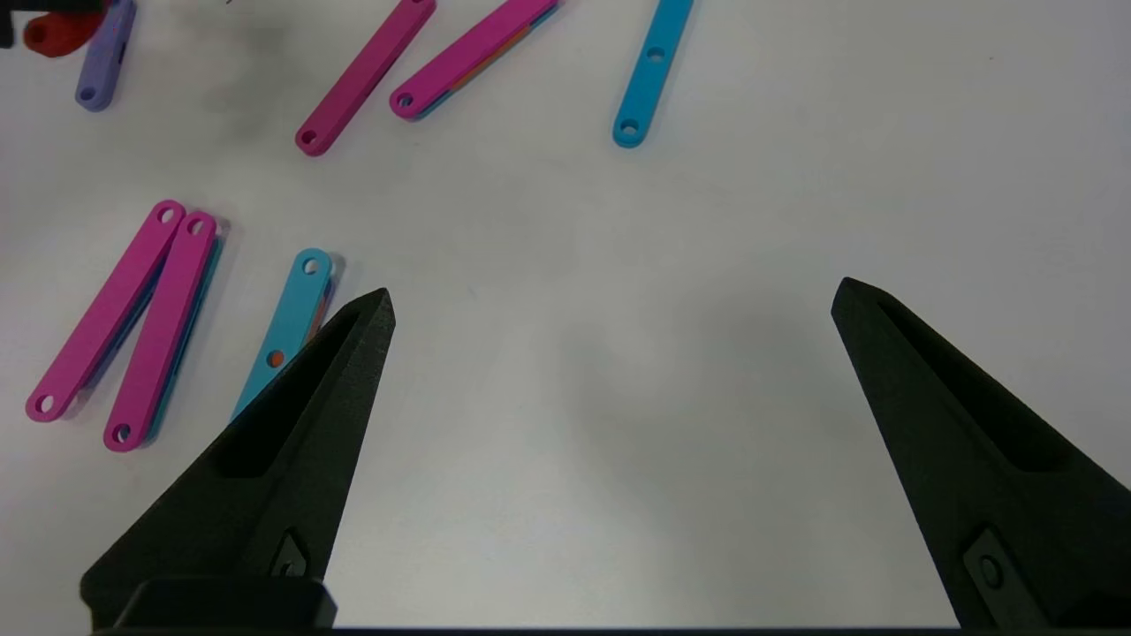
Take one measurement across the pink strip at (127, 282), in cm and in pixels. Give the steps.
True size ≈ 12.8 cm
Edges: (38, 421), (179, 204)
Apparent size = √((179 - 38)² + (421 - 204)²) = 259 px
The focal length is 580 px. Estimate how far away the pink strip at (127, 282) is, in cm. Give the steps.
Depth = focal length · true size / apparent size = 580 · 12.8 / 259 = 28.7 cm
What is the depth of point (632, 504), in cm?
25.8
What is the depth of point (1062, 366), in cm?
26.1
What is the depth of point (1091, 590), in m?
0.066
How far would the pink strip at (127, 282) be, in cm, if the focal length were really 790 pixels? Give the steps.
Depth = focal length · true size / apparent size = 790 · 12.8 / 259 = 39.0 cm
